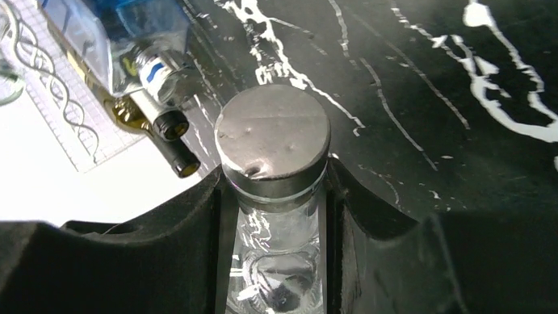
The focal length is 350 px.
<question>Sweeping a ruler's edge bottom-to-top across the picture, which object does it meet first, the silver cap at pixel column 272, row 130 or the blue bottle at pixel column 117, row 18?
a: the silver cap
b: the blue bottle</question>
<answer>a</answer>
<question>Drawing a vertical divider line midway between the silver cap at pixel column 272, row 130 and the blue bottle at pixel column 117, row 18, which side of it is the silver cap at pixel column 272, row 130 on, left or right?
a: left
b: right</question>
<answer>b</answer>
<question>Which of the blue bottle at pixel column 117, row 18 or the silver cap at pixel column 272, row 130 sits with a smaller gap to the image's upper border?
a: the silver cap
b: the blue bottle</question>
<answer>b</answer>
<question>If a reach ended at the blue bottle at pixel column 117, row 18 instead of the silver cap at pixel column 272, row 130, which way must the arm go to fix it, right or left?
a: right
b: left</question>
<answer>a</answer>
